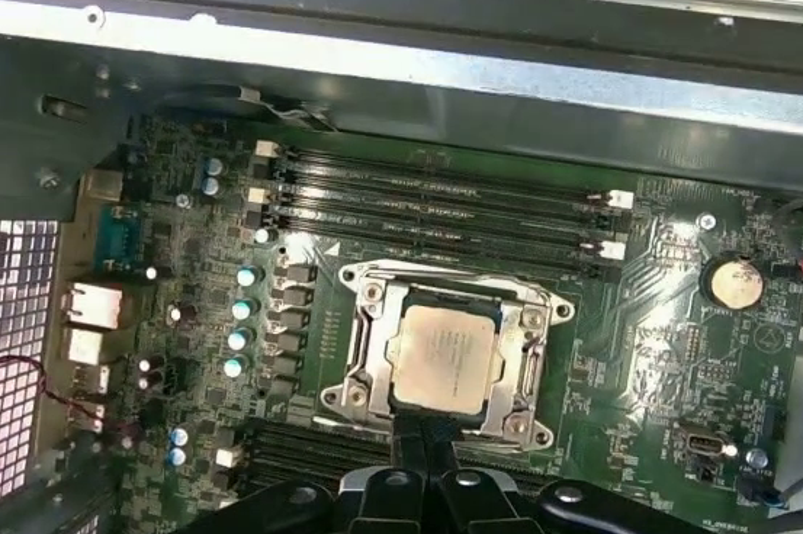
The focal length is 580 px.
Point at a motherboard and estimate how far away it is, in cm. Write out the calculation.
Location: (597, 318)
Edges: (132, 332), (799, 317)
Apparent size = √((799 − 132)² + (332 − 317)²) = 667 px
Real size ≈ 29.6 cm
Depth = focal length × real size / apparent size = 580 × 29.6 / 667 = 25.7 cm
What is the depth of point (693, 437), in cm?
23.4
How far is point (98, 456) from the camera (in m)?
0.272
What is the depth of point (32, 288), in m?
0.227
